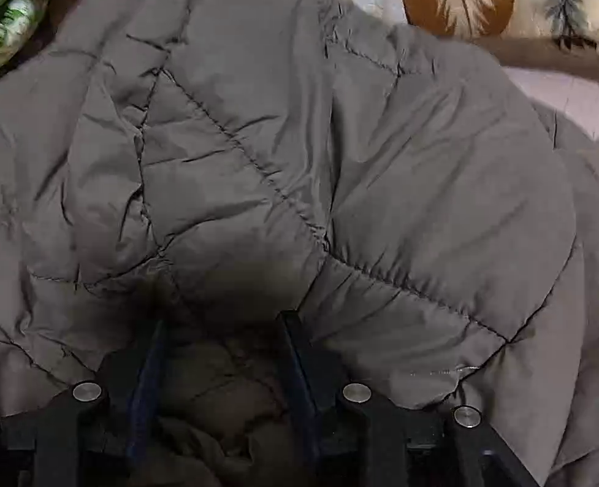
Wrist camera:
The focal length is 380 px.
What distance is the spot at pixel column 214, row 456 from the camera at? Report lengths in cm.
9.3 centimeters.
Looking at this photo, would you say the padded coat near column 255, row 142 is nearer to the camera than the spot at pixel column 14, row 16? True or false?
True.
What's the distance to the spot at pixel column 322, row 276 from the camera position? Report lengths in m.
0.118 meters.
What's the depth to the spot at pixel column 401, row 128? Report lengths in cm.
12.2 centimeters.
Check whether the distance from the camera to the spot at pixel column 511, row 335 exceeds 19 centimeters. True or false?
False.
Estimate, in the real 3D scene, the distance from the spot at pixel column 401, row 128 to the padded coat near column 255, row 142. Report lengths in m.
0.051 meters.
